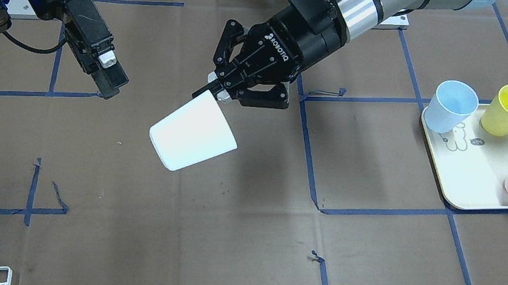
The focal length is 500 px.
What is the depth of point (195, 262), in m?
0.808
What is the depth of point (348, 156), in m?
0.923
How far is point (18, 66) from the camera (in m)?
0.988
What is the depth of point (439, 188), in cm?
89.4
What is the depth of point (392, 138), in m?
0.945
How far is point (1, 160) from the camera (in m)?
0.887
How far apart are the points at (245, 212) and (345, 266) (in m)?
0.188
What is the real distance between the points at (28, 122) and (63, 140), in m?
0.083
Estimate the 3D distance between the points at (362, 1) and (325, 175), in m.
0.414
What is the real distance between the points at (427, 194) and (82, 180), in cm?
61.5
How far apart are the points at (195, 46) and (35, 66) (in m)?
0.323
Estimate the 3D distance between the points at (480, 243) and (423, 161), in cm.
16.8
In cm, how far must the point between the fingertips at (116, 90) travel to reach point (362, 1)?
30.2
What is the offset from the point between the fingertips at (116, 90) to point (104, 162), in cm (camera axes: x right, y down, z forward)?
-8.1, 10.2, 29.1
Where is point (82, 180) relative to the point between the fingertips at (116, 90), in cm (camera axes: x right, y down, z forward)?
-11.5, 13.2, 27.2
